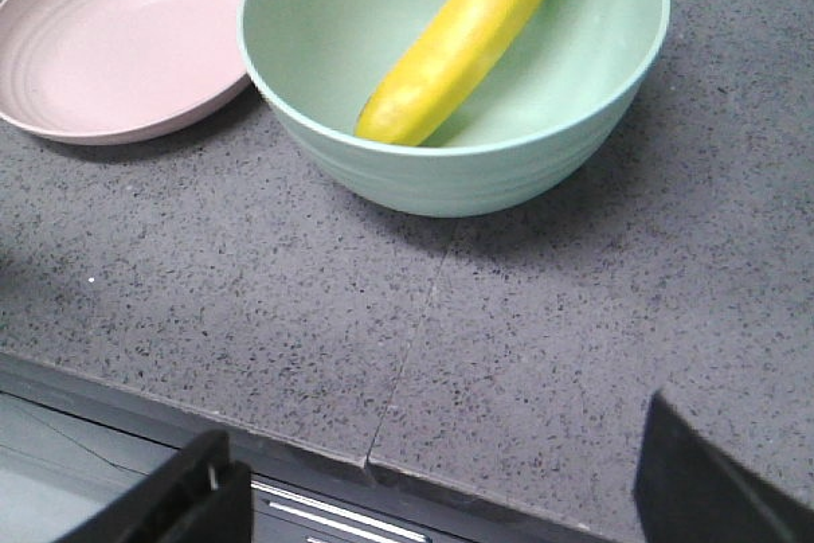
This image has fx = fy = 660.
1. Which is nearer to the fingers' tips: the bare pink plate located at (108, 59) or the banana located at (449, 54)?
a) the banana
b) the bare pink plate
a
